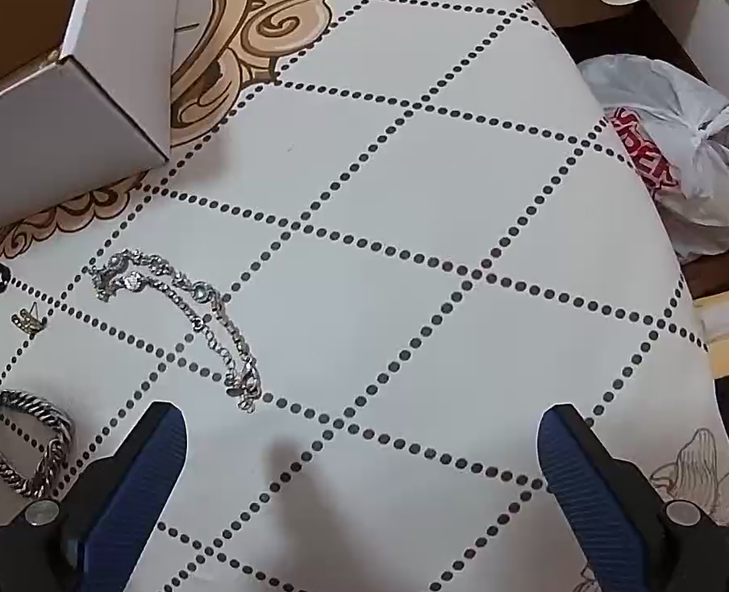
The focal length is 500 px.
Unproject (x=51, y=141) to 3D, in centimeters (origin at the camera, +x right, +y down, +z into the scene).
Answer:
(-11.5, -5.5, 15.0)

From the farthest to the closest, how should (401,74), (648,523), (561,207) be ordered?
1. (401,74)
2. (561,207)
3. (648,523)

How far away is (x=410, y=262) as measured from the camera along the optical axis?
6.25 inches

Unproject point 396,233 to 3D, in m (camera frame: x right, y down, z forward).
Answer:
(0.010, -0.020, 0.162)

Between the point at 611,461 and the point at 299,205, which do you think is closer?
the point at 611,461

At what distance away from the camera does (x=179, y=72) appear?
7.82 inches

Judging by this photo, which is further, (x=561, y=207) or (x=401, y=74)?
(x=401, y=74)

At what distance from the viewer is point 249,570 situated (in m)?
0.140

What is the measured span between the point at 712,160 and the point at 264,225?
0.502 meters

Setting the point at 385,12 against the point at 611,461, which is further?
the point at 385,12

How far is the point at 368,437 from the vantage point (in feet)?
0.481

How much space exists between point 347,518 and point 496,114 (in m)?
0.146

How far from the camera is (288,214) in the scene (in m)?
0.170

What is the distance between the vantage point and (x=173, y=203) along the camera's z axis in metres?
0.179

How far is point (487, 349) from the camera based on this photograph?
0.148 meters

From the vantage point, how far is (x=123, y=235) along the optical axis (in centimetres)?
18.0

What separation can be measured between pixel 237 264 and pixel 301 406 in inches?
2.10

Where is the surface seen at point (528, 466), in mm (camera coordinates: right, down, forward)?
(49, 51, 137)

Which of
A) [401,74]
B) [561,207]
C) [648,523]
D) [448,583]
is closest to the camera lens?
[648,523]

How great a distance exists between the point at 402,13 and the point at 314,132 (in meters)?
0.071

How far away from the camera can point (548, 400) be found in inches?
5.55

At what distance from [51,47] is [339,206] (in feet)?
0.696

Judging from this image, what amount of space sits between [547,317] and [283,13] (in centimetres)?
17.3
